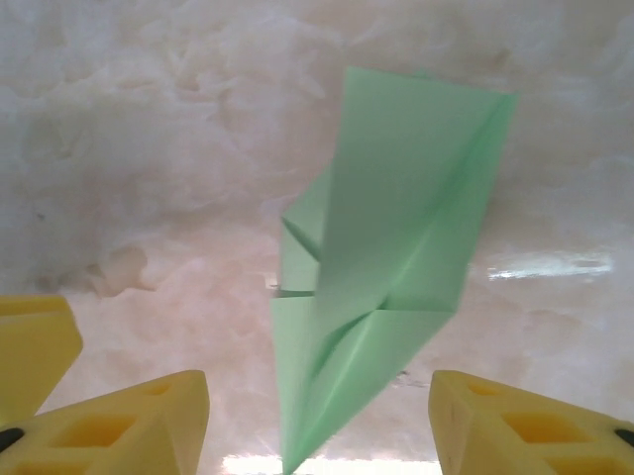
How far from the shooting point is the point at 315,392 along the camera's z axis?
0.182m

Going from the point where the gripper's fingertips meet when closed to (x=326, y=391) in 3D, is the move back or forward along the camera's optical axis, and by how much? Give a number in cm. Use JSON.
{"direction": "forward", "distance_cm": 8.7}

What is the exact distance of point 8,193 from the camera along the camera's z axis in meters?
0.231

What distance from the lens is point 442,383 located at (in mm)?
84

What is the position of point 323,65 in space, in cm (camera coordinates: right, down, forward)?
(0.3, -8.7, 19.2)

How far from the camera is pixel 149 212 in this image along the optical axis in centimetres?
21.1

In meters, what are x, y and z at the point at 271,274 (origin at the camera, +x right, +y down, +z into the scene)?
(-0.023, 0.017, 0.197)

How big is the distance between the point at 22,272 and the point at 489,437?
0.860ft

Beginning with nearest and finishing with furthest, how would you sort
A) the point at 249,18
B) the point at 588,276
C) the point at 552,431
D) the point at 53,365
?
the point at 552,431 < the point at 53,365 < the point at 588,276 < the point at 249,18

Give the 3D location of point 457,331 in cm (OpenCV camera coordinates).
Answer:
(6.4, 4.1, 17.8)

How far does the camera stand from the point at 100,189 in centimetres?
21.8

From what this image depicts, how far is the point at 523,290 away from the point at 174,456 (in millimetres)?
156

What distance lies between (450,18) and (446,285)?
125mm

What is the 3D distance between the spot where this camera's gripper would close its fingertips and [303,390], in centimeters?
10.0

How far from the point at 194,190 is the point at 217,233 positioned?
0.086 feet

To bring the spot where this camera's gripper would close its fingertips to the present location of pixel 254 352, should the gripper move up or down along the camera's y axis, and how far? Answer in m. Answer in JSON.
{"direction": "down", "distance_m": 0.021}

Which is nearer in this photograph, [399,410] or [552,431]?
[552,431]

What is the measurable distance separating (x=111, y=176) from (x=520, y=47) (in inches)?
8.57

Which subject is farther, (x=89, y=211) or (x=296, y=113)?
(x=89, y=211)

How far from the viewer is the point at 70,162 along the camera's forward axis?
0.728 ft

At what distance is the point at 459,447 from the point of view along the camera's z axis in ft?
0.246

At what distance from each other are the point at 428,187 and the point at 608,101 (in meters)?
0.085

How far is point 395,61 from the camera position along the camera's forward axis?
18.5cm

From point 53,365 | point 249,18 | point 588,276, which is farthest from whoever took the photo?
point 249,18

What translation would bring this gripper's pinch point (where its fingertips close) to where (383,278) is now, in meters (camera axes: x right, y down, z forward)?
(0.030, -0.018, 0.087)

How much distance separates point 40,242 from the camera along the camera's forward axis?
226 mm
